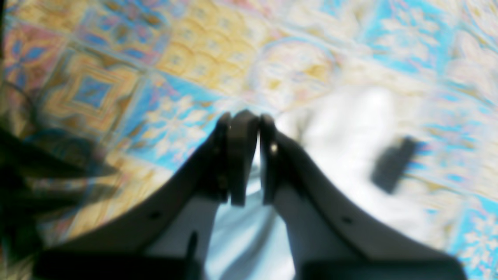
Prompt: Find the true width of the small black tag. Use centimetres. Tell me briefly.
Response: I'd say 2.8 cm.

